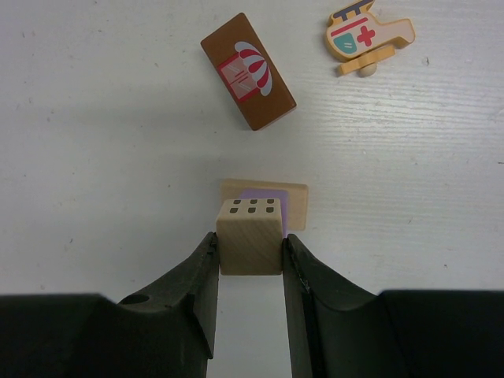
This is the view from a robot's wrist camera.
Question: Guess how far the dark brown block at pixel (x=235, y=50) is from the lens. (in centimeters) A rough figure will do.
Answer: 17 centimeters

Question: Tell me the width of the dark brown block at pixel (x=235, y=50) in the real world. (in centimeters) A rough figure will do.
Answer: 3 centimeters

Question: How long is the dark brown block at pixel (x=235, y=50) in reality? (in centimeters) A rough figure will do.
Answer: 6 centimeters

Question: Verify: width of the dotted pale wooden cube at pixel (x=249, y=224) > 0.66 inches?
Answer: Yep

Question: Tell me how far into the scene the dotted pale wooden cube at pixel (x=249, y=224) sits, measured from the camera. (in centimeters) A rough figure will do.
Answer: 14 centimeters

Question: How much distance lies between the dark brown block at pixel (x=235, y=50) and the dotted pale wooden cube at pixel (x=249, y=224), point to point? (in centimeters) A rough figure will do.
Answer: 10 centimeters

